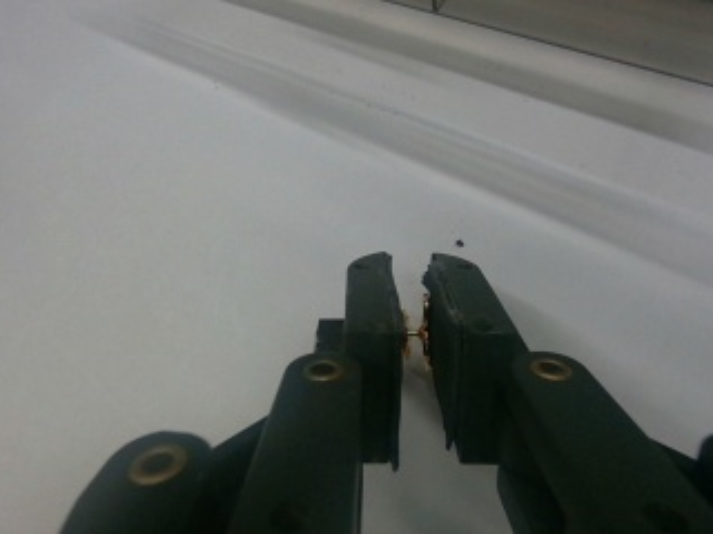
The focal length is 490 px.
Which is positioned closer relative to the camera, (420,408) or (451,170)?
(420,408)

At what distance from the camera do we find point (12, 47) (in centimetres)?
22.3

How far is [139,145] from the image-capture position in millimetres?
175

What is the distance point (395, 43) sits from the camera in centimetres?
17.6

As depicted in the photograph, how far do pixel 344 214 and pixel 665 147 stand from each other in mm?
93

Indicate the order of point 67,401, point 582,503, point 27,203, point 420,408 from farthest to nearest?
point 27,203 → point 67,401 → point 420,408 → point 582,503

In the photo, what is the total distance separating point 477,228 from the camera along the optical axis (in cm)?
13.3

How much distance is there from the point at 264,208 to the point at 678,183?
0.385 ft

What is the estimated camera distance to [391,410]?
75 mm

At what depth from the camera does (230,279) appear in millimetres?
140

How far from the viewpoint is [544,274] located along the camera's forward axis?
0.402 feet

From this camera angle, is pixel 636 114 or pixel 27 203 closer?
pixel 636 114

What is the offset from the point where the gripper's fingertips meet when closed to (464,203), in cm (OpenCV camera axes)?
(2.0, -2.4, 2.5)

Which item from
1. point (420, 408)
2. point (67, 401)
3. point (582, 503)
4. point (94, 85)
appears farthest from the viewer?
point (94, 85)

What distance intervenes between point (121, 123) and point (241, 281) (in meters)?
0.091

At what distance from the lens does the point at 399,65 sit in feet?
0.557

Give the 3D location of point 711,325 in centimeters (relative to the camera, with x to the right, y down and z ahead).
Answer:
(8.2, 1.4, 10.9)

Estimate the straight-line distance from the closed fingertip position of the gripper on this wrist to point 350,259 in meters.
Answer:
0.028

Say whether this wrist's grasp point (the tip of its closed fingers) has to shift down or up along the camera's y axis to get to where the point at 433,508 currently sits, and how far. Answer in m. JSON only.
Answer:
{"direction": "down", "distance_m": 0.045}

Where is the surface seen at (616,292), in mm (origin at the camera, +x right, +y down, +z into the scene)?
(64, 6, 117)

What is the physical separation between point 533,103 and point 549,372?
11.1 cm

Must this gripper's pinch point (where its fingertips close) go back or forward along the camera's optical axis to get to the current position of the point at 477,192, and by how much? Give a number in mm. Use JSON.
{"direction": "forward", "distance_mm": 26}

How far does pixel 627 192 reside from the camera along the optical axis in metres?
0.129

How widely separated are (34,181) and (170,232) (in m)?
0.066

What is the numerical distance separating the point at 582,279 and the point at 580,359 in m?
0.021

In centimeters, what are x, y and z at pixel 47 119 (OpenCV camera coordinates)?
(-12.1, -5.8, 19.2)

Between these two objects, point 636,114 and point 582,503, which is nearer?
point 582,503
